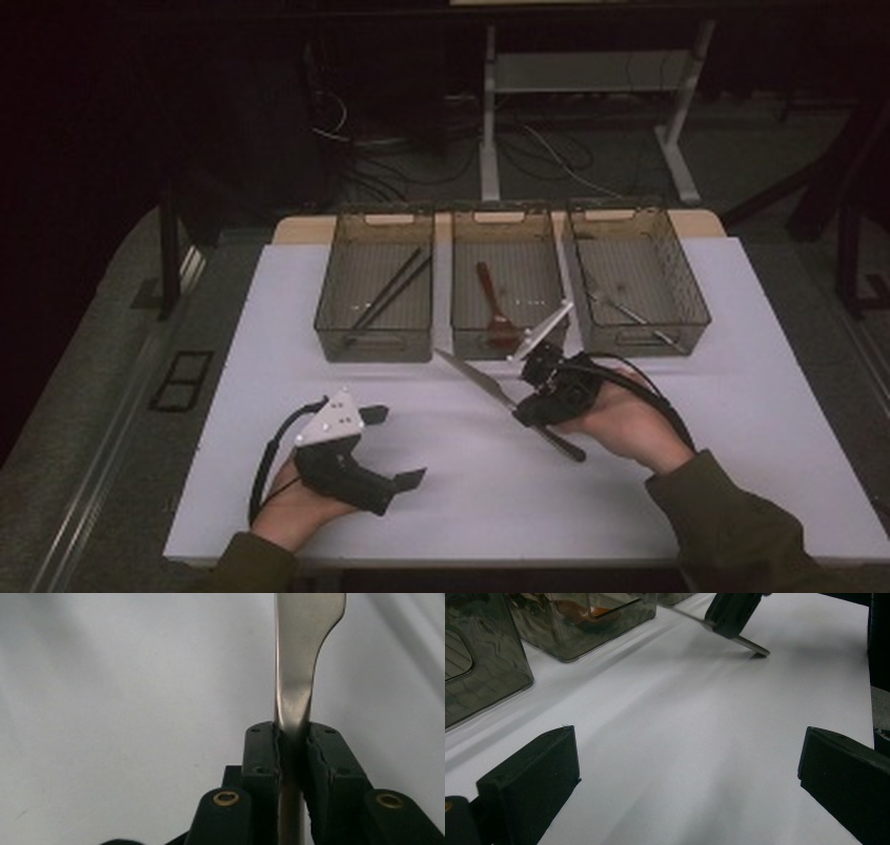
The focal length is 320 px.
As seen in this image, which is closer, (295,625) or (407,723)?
(295,625)

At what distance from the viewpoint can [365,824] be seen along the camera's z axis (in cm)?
6.3

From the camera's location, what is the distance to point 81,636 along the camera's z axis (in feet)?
0.554

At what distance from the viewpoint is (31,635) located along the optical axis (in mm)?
174

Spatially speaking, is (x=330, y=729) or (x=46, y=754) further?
(x=46, y=754)

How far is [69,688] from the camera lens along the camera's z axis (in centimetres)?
16.5

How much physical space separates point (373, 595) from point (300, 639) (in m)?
0.087

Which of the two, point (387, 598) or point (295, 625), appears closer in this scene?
point (295, 625)

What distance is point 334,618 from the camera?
0.081 meters

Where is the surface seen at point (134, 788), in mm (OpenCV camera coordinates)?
(-40, 32, 151)

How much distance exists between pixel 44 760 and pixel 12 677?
0.046 metres

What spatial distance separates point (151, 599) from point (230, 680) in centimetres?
5.9

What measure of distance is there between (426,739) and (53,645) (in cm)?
18.4

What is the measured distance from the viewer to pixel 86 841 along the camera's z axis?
15.2 cm

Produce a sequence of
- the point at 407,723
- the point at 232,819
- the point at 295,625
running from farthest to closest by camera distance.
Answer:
the point at 407,723, the point at 295,625, the point at 232,819

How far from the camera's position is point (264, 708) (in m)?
0.146

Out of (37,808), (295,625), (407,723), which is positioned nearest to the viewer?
(295,625)

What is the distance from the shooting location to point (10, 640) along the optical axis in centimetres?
17.6

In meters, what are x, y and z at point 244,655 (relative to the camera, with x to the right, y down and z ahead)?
(0.010, -0.030, 0.151)

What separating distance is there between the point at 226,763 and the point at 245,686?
36 millimetres

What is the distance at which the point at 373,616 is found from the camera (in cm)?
14.3

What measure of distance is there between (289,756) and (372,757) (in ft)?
0.211

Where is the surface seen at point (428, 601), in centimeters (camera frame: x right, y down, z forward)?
(9.5, -5.5, 13.9)
